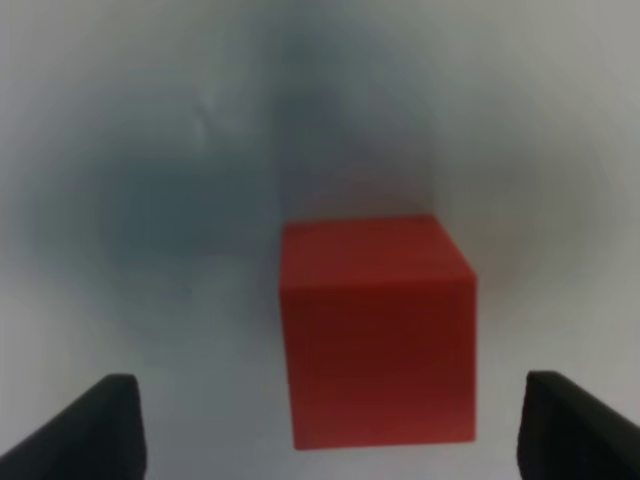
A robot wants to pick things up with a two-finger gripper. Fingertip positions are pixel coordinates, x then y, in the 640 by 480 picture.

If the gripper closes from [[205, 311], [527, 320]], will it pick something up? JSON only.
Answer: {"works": true}

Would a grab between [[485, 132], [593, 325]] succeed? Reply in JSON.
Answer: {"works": false, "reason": "misses"}

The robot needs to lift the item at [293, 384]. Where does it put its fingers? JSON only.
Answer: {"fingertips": [[246, 312], [491, 303]]}

